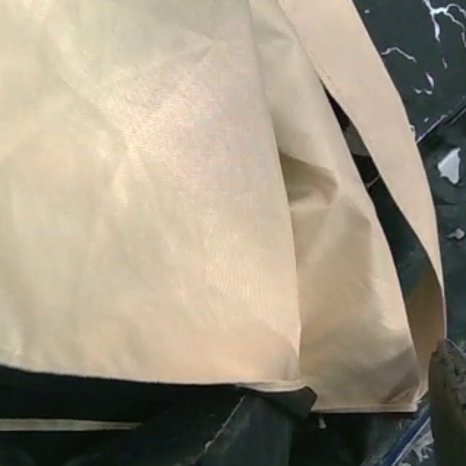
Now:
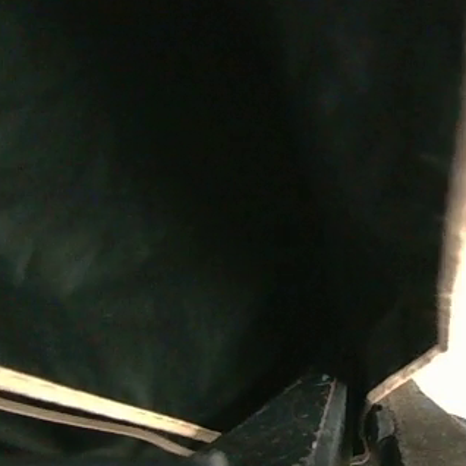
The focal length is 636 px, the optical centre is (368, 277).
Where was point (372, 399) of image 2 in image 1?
moved
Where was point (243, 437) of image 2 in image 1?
on the gripper
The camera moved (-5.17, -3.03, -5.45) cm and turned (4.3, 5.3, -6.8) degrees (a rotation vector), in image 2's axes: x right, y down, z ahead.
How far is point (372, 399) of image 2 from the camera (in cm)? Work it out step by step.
Match in image 1: it moved, so can't triangulate
Estimated depth ~ 11.4 cm
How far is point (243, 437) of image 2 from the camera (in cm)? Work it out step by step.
Match in image 1: it moves with the camera, so can't triangulate
Estimated depth ~ 9.0 cm
